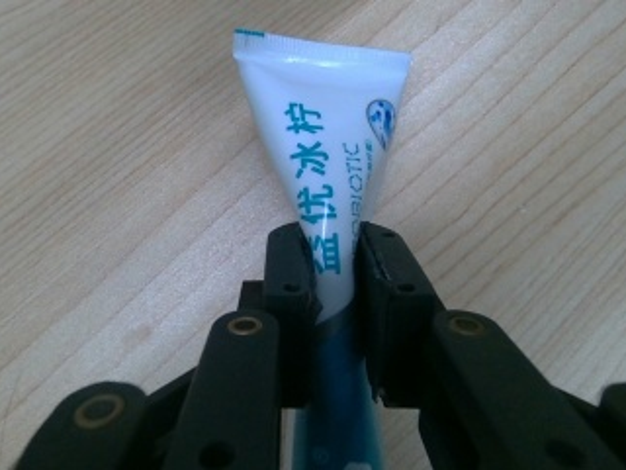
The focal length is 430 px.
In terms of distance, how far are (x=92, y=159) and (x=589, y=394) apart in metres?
0.159

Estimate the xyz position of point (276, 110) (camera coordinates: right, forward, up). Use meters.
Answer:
(-0.008, 0.092, 0.027)

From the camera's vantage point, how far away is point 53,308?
12.1 centimetres

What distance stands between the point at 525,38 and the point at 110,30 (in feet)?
0.413

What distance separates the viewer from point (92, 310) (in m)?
0.121

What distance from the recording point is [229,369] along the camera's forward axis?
0.198 feet

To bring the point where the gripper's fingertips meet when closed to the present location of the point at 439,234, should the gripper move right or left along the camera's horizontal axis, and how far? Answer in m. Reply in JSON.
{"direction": "right", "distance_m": 0.033}

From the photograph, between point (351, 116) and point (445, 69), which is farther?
point (445, 69)

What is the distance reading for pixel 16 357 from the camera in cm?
12.0

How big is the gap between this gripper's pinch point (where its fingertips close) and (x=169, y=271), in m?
0.046

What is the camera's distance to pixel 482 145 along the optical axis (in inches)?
4.99

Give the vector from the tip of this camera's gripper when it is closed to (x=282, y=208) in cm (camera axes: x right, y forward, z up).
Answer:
(-1.2, 1.1, 1.5)

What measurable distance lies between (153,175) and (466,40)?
0.334 ft

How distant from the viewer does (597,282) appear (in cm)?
12.4

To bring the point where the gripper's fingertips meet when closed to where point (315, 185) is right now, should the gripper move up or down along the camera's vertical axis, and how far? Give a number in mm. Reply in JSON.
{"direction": "up", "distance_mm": 18}

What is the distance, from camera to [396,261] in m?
0.085

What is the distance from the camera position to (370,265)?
0.086 m

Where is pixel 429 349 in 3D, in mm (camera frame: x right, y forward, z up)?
(20, 73, -19)

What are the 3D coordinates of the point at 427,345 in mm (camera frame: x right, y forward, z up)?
(20, 75, -19)

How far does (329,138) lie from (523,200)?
0.221 ft

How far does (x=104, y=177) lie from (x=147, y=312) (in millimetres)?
43

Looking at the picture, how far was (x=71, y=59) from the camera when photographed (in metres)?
0.127

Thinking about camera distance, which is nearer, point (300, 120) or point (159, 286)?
point (300, 120)

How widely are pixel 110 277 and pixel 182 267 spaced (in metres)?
0.022

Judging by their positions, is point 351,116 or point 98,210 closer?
point 351,116
